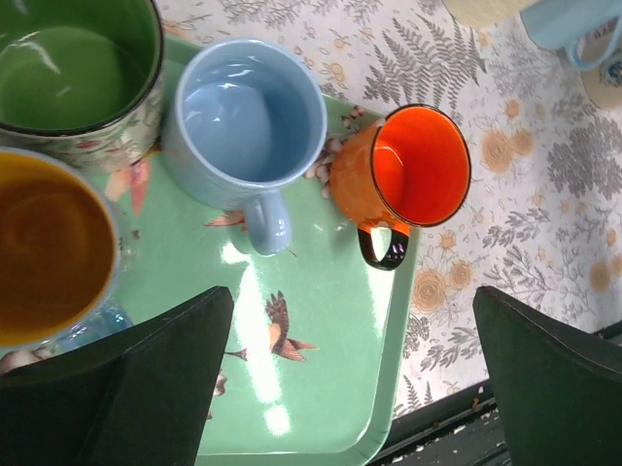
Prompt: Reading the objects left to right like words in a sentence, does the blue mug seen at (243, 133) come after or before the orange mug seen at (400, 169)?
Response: Before

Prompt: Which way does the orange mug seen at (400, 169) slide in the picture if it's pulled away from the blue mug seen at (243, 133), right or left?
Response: Right

